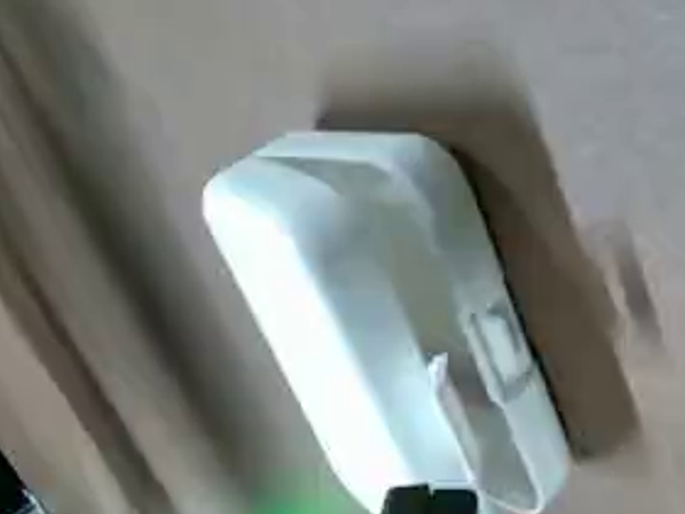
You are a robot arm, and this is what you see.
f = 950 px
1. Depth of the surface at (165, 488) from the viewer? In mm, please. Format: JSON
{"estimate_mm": 688}
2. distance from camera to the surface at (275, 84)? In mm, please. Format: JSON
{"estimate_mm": 265}
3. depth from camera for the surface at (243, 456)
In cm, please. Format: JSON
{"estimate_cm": 49.3}
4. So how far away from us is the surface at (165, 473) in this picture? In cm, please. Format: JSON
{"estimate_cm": 66.2}
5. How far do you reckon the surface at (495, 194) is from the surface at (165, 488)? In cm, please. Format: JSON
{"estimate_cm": 52.5}
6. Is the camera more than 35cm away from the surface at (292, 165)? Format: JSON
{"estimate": false}
